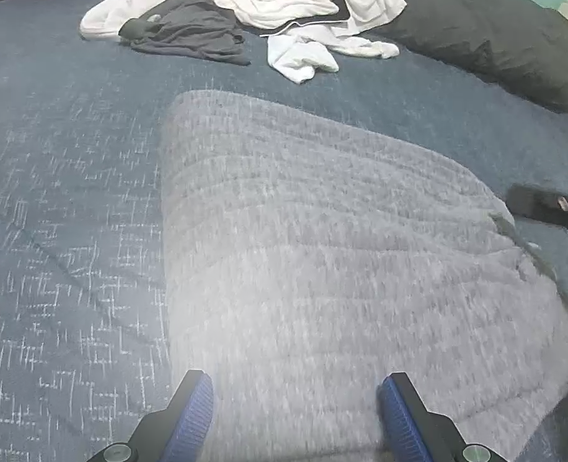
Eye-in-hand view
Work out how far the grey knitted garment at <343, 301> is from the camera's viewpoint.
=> I'd say 0.135 m.
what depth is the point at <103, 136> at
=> Roughly 0.264 m.
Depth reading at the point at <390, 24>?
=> Roughly 0.702 m.
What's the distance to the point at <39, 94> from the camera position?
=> Around 0.290 m.
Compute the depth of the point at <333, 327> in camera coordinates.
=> It's roughly 0.127 m from the lens.
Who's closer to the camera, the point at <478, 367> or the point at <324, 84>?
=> The point at <478, 367> is closest.
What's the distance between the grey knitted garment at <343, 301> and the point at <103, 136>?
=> 0.227 m
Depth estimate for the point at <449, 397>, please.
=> 0.128 m, roughly.
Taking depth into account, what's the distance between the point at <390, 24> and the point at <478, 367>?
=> Roughly 0.763 m in a straight line.
